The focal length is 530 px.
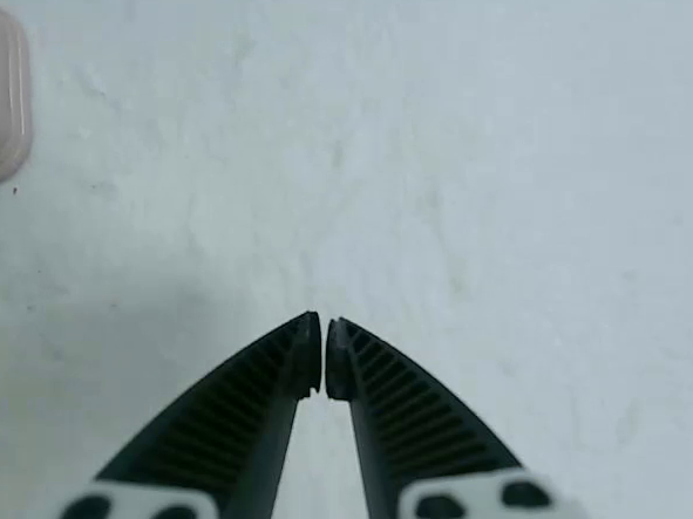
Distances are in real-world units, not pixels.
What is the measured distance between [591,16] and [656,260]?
0.11m

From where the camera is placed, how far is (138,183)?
211mm

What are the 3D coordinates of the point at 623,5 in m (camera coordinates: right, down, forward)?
(0.121, -0.111, 0.231)

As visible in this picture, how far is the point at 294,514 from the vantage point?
18.9cm

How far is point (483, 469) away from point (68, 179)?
0.636ft

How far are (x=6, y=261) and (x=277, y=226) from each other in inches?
4.05

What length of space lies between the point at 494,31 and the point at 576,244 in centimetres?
9.8

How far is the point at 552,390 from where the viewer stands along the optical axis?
7.87 inches

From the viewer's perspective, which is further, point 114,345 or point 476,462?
point 114,345

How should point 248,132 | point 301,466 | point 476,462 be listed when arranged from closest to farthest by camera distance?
point 476,462
point 301,466
point 248,132

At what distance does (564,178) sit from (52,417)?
0.22 metres

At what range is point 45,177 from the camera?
0.690 feet

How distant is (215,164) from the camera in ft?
0.70

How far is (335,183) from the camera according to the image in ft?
0.70

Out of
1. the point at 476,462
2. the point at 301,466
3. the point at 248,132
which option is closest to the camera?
the point at 476,462

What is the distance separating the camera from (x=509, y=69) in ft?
0.73

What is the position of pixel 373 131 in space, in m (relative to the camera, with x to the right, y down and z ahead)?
(0.011, -0.052, 0.217)

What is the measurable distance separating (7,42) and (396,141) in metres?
0.16

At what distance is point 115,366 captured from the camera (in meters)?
0.20

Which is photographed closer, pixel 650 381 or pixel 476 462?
pixel 476 462

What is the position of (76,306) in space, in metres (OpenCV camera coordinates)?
(-0.101, 0.018, 0.201)

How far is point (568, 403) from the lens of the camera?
19.9 cm
